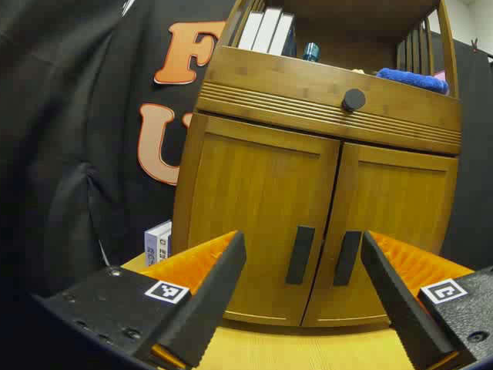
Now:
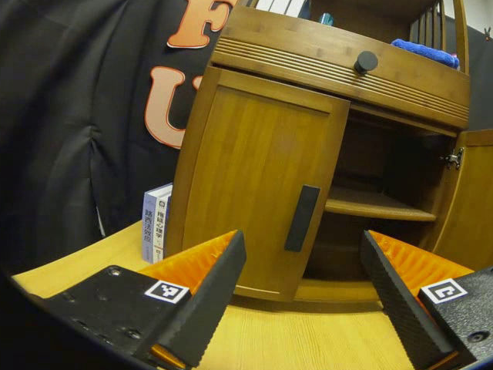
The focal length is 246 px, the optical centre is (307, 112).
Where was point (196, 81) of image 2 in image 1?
[186, 118]
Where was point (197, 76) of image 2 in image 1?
[187, 113]
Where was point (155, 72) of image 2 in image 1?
[144, 109]
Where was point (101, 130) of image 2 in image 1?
[95, 167]
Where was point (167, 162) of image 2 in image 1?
[164, 199]
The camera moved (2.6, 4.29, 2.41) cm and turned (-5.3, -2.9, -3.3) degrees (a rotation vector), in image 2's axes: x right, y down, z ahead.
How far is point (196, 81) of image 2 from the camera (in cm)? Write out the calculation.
Same point in image 1: (186, 118)
Lens distortion: too large to triangulate
Depth ≈ 82.6 cm
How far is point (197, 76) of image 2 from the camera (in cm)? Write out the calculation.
Same point in image 1: (187, 113)
Lens distortion: too large to triangulate
Depth ≈ 82.9 cm
